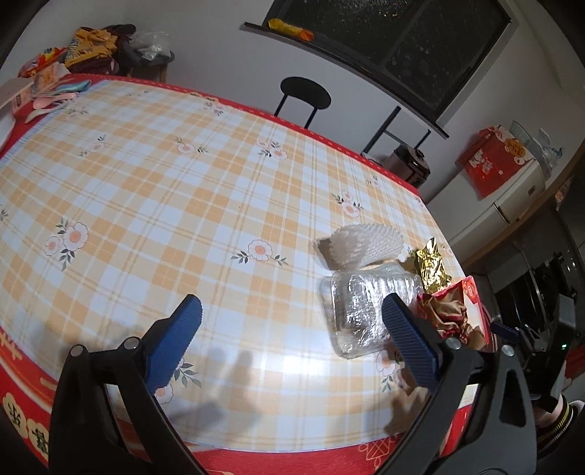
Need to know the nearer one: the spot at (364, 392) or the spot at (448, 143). The spot at (364, 392).
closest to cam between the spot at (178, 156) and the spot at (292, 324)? The spot at (292, 324).
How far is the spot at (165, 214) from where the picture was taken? 0.247 m.
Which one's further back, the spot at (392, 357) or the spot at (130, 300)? The spot at (392, 357).
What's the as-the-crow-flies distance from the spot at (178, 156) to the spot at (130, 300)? 0.234 m.
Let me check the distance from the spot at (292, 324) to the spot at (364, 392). 0.130 m.
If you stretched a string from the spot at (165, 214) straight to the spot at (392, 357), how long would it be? 0.358 m.
